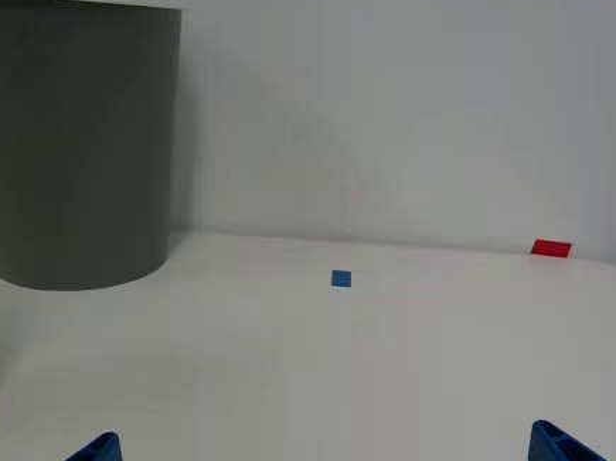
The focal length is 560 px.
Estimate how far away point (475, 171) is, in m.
0.62
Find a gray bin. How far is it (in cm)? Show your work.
Pixel: (80, 140)
Edge pixels: (84, 2), (84, 289)
Apparent span = 289 - 2 = 287 px
True span ≈ 22.5 cm
Depth = focal length · true span / apparent span = 560 · 22.5 / 287 = 43.9 cm
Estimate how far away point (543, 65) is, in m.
0.56
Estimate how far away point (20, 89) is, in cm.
38.7
